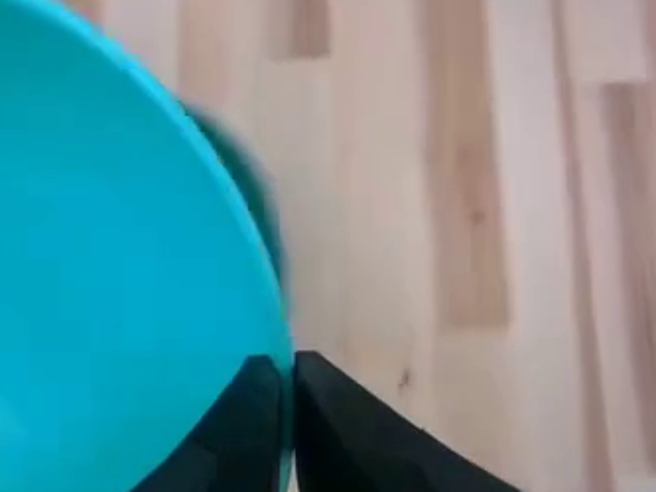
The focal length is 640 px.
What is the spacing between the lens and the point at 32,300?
149 millimetres

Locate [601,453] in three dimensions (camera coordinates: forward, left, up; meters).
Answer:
(0.337, -0.134, -0.104)

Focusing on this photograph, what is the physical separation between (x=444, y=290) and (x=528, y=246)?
0.169ft

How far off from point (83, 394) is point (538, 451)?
254mm

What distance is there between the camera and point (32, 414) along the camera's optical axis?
153 millimetres

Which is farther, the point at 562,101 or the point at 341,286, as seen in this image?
the point at 562,101

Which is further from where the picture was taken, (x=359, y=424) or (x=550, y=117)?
(x=550, y=117)

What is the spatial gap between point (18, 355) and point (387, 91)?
0.873 ft

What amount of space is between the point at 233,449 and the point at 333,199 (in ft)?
0.93

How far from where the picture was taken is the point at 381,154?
0.36 metres

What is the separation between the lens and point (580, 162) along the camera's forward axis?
14.62 inches

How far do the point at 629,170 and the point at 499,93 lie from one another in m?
0.08

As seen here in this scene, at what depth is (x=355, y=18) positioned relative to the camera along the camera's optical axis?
0.37m

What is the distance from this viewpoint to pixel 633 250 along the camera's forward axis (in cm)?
36.4

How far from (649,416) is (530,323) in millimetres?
72

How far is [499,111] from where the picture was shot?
1.221ft

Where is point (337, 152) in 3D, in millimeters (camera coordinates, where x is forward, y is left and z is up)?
(355, -4, 51)

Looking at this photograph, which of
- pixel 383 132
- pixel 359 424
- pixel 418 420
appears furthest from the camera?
pixel 383 132

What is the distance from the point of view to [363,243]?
1.132 ft

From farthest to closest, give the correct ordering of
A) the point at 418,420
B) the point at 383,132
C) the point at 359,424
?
the point at 383,132, the point at 418,420, the point at 359,424

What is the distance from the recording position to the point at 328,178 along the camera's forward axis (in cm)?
35.1

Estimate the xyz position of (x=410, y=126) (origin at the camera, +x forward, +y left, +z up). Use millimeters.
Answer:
(363, -43, 65)

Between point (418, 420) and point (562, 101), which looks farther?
point (562, 101)
